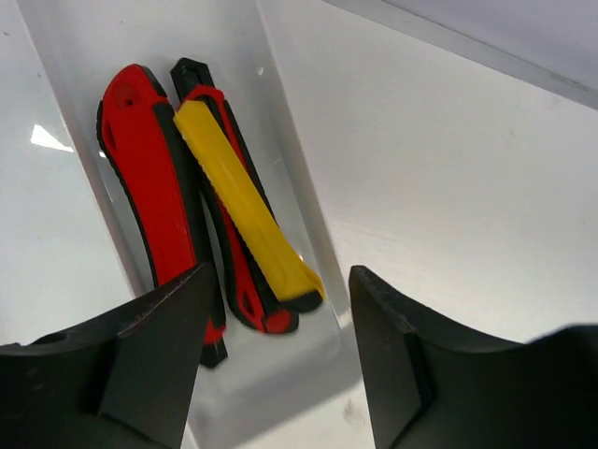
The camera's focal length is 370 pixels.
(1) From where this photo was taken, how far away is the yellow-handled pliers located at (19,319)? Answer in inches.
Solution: Not visible
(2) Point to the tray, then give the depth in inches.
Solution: (285,178), 8.5 in
